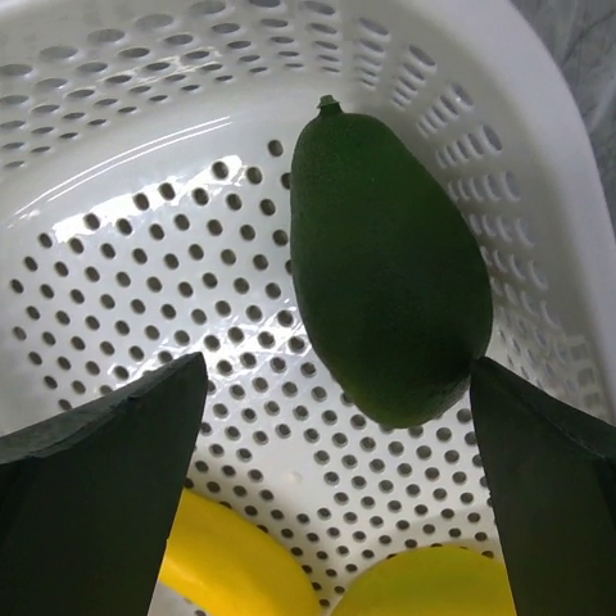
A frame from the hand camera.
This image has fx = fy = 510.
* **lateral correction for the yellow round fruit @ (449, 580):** Right
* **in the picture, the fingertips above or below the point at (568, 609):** Above
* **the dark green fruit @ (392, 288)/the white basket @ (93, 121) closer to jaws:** The dark green fruit
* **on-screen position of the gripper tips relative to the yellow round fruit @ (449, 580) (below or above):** Above
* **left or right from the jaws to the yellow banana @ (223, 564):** Left
